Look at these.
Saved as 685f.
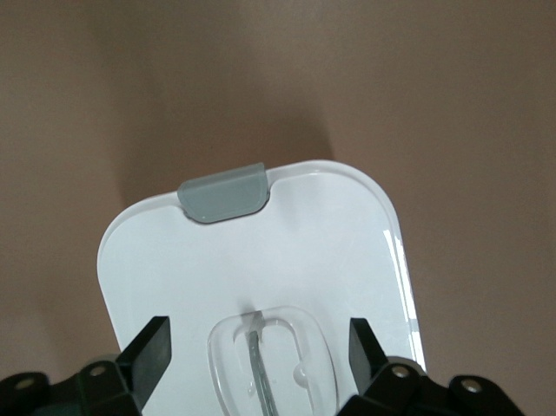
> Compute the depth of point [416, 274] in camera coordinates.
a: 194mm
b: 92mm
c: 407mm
c
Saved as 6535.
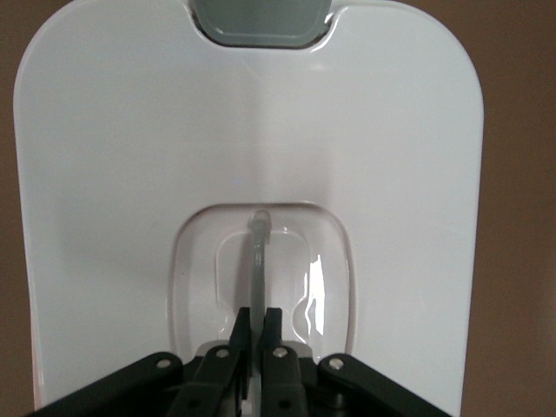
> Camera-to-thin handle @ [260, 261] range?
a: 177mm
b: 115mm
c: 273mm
a
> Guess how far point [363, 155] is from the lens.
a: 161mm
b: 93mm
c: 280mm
a
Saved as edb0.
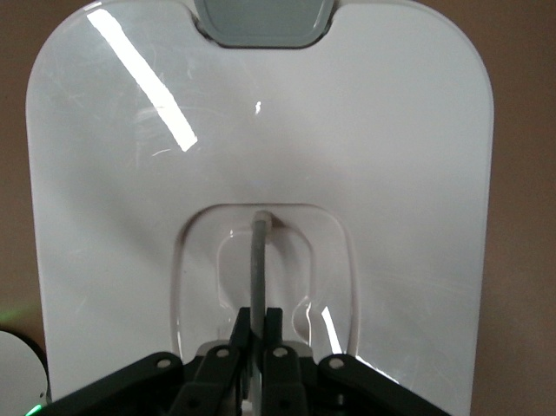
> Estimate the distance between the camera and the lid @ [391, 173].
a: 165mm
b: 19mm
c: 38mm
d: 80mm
a
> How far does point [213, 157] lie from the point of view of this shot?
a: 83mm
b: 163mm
b
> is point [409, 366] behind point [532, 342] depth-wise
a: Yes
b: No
b
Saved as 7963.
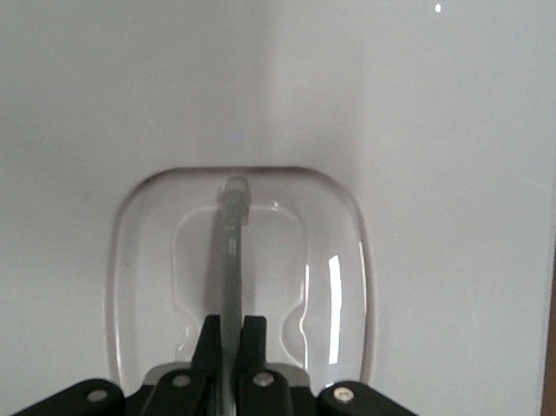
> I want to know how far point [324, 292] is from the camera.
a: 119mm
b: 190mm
b
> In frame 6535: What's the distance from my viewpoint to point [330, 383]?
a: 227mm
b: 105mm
b
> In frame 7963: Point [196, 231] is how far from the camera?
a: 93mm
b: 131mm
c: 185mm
c
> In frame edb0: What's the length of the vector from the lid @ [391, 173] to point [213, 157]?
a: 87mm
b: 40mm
a
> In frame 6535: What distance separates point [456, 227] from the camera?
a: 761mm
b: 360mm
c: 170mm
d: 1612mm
c
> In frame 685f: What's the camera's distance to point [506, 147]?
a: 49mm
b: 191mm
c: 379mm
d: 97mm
c
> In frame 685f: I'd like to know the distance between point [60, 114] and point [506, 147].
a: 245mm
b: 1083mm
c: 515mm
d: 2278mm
c
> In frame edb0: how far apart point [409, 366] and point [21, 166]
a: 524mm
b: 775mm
a
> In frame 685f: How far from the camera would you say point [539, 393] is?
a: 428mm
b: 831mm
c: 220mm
a
